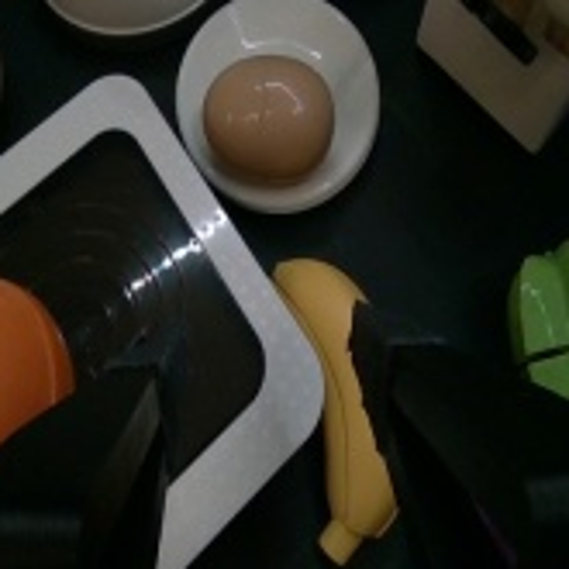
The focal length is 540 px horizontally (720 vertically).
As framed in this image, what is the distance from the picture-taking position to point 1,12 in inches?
10.45

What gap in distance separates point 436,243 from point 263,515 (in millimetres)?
107

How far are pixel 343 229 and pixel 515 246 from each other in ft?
0.231

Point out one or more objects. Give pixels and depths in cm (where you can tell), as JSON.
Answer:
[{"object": "banana", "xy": [343, 425]}, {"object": "white scale", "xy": [146, 246]}, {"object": "egg", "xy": [281, 115], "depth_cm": 21.0}]

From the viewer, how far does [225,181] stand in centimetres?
22.5

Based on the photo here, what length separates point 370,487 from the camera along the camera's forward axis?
186 mm

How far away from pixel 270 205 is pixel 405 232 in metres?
0.057

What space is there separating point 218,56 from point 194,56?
1.1 cm

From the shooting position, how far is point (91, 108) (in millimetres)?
215

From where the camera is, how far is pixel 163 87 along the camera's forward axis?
0.251 meters

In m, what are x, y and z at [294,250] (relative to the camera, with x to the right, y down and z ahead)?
(0.004, -0.011, 0.226)

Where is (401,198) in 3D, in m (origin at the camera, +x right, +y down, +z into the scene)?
(0.049, -0.028, 0.234)

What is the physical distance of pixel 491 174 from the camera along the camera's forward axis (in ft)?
0.782

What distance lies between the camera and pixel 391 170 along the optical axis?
0.238 m

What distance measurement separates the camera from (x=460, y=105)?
0.249 metres
